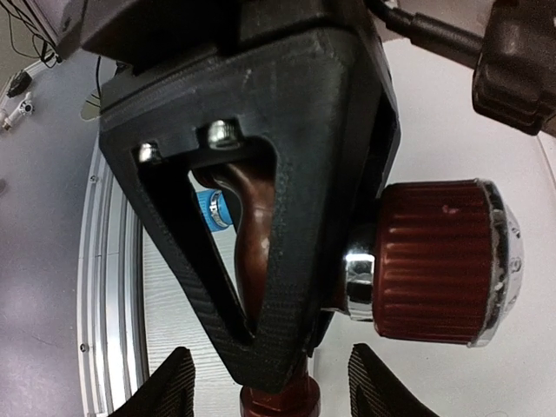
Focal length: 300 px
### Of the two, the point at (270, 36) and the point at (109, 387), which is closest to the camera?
the point at (270, 36)

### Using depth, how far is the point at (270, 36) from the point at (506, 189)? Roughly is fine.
approx. 44 centimetres

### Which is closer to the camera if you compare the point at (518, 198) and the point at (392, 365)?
the point at (392, 365)

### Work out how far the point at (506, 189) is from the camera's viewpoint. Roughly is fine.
approx. 33 centimetres

